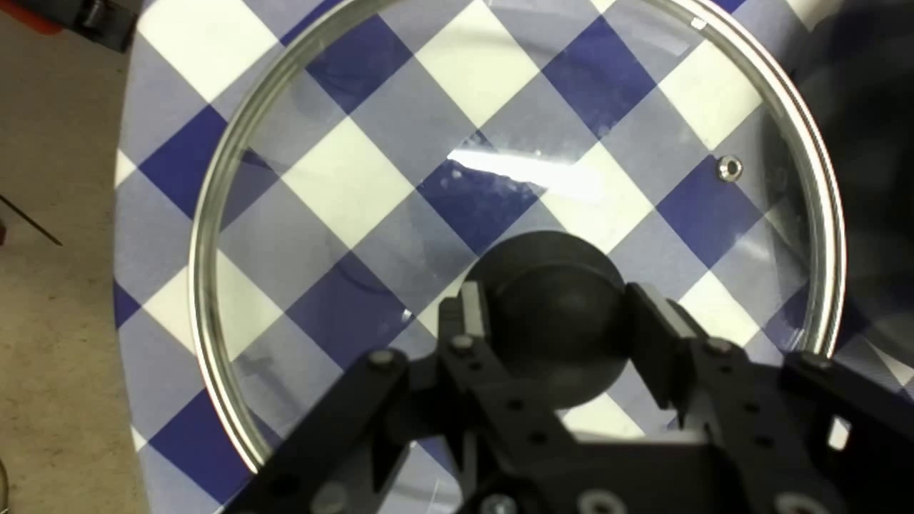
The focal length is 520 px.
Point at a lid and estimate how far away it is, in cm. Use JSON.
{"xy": [452, 126], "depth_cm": 24.8}
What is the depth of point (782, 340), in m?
0.28
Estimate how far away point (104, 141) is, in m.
1.08
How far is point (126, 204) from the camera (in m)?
0.23
